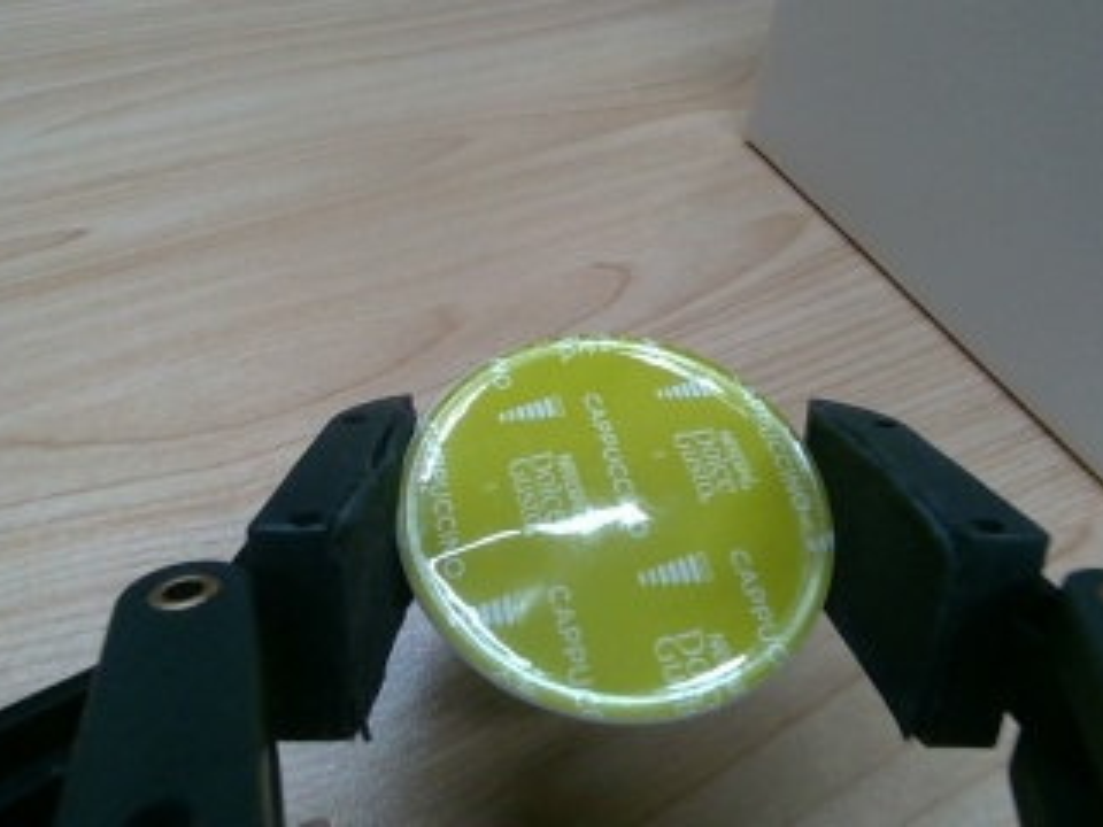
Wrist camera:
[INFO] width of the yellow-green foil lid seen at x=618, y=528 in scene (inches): 1.8
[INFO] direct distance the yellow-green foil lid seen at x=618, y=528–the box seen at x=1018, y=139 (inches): 4.5
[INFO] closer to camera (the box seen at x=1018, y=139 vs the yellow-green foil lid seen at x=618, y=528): yellow-green foil lid
